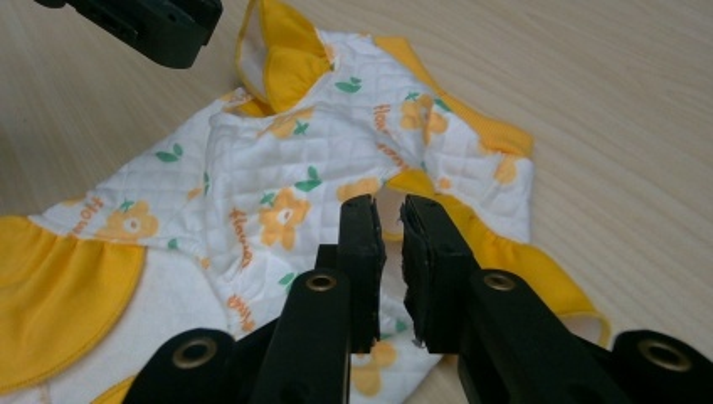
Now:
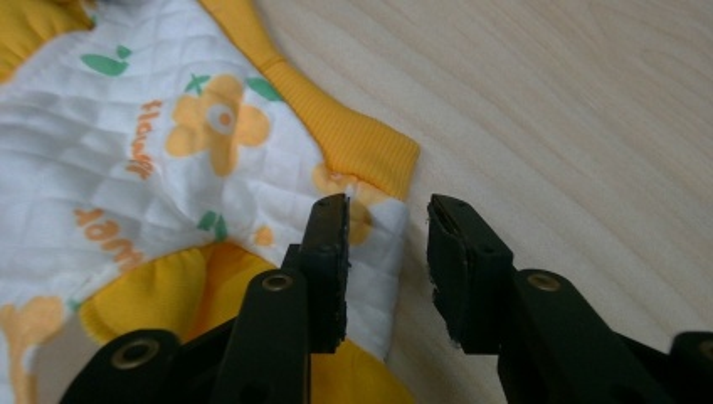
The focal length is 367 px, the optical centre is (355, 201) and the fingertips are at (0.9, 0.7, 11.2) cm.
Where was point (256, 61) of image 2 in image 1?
[435, 91]
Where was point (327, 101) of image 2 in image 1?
[476, 114]
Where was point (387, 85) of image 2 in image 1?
[505, 110]
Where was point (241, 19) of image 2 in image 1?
[419, 71]
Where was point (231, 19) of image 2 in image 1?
[416, 69]
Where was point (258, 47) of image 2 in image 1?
[433, 85]
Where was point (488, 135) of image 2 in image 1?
[573, 138]
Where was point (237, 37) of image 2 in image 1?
[422, 79]
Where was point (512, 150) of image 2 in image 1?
[590, 146]
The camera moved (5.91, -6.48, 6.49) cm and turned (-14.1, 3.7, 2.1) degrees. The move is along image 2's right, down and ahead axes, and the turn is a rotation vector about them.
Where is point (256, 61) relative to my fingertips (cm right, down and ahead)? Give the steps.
Same point in image 1: (435, 91)
Lens distortion: small
Corrected for the turn = (435, 91) rotated by (14.1, -3.7, -2.1) degrees = (412, -18)
Parallax in x = 412 - 256 = 156 px
Pixels from centre = 412 - 355 = 57 px
Depth = (focal length × move right - pixels from centre × move ahead) / parallax = (367 × 5.91 - 57 × 6.49) / 156 = (2168.97 - 369.93) / 156 = 1799.04 / 156 = 11.5 cm
Right of the camera = (x - centre x) × depth / focal length = (256 - 355) × 11.5 / 367 = -3.1 cm
Down from the camera = (y - centre y) × depth / focal length = (61 - 201) × 11.5 / 367 = -4.4 cm
From the fingertips = (right, down, depth) - fingertips = (-3.1, -4.4, 11.5) - (0.9, 0.7, 11.2) = (-4.0, -5.1, 0.3) cm
Would closing now pinch that exact spot? no
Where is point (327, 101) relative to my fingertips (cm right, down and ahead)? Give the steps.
Same point in image 1: (476, 114)
Lens distortion: small
Corrected for the turn = (476, 114) rotated by (14.1, -3.7, -2.1) degrees = (455, 9)
Parallax in x = 455 - 327 = 128 px
Pixels from centre = 455 - 355 = 100 px
Depth = (focal length × move right - pixels from centre × move ahead) / parallax = (367 × 5.91 - 100 × 6.49) / 128 = (2168.97 - 649) / 128 = 1519.97 / 128 = 11.9 cm
Right of the camera = (x - centre x) × depth / focal length = (327 - 355) × 11.9 / 367 = -0.9 cm
Down from the camera = (y - centre y) × depth / focal length = (101 - 201) × 11.9 / 367 = -3.2 cm
From the fingertips = (right, down, depth) - fingertips = (-0.9, -3.2, 11.9) - (0.9, 0.7, 11.2) = (-1.8, -3.9, 0.7) cm
Would closing now pinch that exact spot? no
